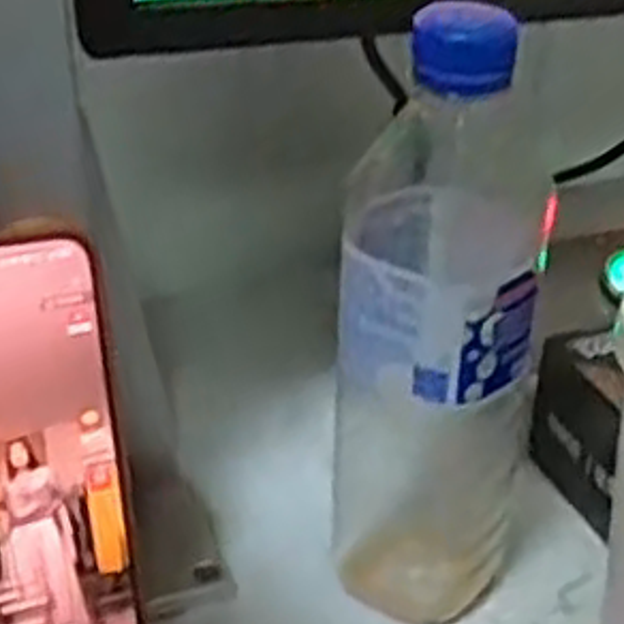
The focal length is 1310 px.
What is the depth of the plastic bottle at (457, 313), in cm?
46.5
